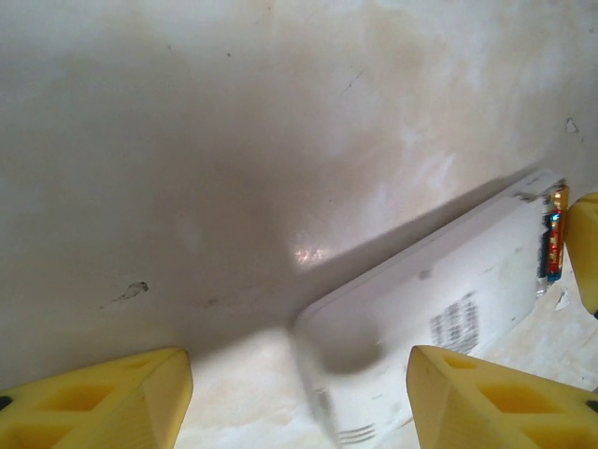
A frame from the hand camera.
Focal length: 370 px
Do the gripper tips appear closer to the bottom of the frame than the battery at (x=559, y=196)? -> yes
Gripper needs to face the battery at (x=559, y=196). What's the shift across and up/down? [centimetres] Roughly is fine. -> right: 10, up: 2
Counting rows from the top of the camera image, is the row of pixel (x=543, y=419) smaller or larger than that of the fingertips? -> larger
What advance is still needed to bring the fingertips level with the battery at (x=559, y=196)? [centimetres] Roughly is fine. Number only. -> 6
